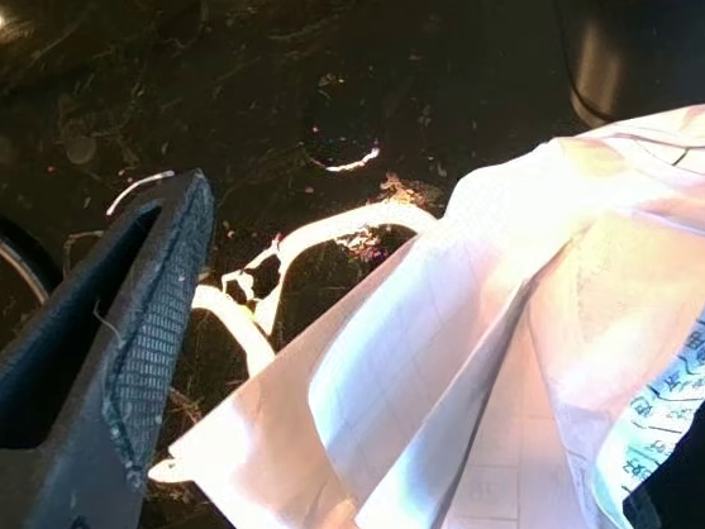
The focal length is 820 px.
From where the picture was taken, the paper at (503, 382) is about 12.1 cm away.
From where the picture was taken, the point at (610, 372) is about 11.2 cm away.
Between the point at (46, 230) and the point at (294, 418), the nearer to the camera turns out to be the point at (294, 418).
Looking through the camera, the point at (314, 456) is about 14.7 cm away.
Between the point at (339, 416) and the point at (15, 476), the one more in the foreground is the point at (15, 476).
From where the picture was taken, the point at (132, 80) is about 19.6 cm away.
